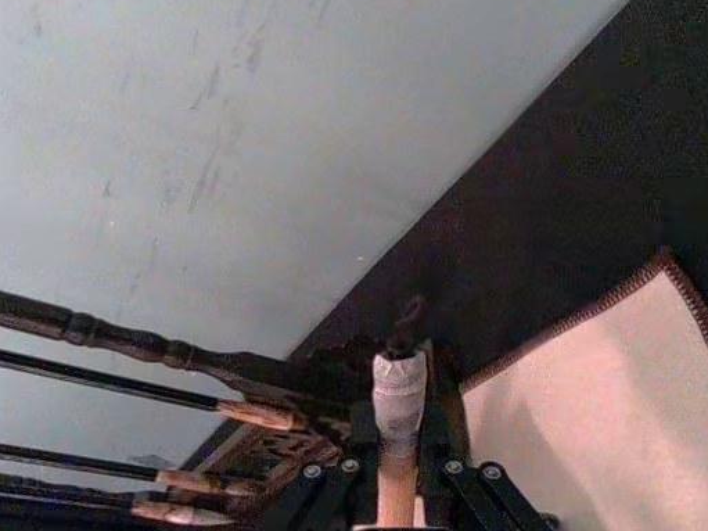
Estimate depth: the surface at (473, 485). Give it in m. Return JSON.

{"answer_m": 0.129}

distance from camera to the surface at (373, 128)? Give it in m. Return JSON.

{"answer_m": 0.366}

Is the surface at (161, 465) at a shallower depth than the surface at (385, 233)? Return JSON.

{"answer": false}

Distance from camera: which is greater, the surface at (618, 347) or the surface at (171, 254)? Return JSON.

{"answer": "surface at (171, 254)"}

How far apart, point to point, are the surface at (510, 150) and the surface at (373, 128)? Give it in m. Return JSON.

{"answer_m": 0.092}

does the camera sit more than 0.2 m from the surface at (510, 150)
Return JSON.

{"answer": true}

